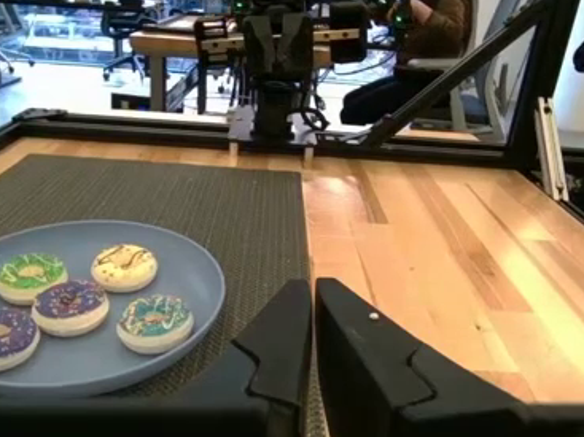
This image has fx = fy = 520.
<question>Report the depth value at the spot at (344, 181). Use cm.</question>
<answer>71.9 cm</answer>
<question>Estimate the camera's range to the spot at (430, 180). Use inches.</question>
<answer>29.9 in</answer>
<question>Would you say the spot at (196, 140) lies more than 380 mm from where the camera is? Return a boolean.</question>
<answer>true</answer>
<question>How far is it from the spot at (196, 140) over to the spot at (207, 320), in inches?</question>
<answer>19.6 in</answer>
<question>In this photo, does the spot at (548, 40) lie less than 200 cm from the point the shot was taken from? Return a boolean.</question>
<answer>true</answer>
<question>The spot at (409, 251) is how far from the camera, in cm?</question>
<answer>53.8 cm</answer>
